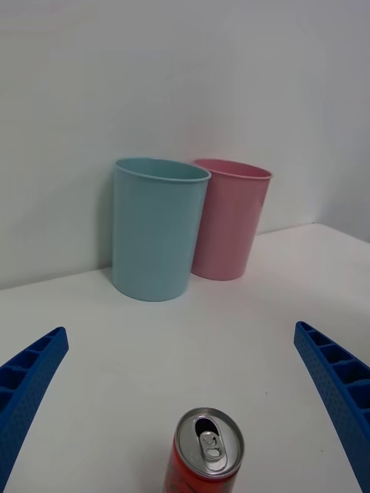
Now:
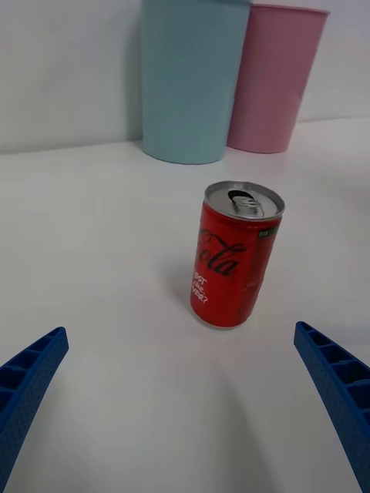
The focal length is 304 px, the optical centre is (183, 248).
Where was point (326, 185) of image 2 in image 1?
[280, 321]
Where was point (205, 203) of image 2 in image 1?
[175, 444]
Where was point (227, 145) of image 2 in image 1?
[192, 272]
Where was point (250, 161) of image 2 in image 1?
[212, 292]
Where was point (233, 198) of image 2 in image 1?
[200, 436]
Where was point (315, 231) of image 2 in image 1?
[273, 389]
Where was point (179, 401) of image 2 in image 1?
out of view
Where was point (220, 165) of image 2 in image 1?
[185, 299]
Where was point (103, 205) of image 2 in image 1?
[74, 366]
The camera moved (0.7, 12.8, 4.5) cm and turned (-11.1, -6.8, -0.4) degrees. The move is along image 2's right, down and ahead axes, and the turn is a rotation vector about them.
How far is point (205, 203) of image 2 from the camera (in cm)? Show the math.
Same point in image 1: (175, 444)
Lens distortion: small
Corrected for the turn = (175, 444) rotated by (11.1, 6.8, 0.4) degrees = (209, 370)
Disparity in y = 370 - 203 = 167 px
Pixels from centre = 370 - 248 = 122 px
Depth = (focal length · move down - pixels from centre · move ahead) / disparity = (304 · 12.8 - 122 · 4.5) / 167 = (3891.2 - 549) / 167 = 3342.2 / 167 = 20.0 cm
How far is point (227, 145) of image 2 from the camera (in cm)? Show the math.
Same point in image 1: (192, 272)
Lens distortion: small
Corrected for the turn = (192, 272) rotated by (11.1, 6.8, 0.4) degrees = (229, 213)
Disparity in y = 213 - 145 = 68 px
Pixels from centre = 213 - 248 = -35 px
Depth = (focal length · move down - pixels from centre · move ahead) / disparity = (304 · 12.8 - (-35) · 4.5) / 68 = (3891.2 - (-157.5)) / 68 = 4048.7 / 68 = 59.5 cm
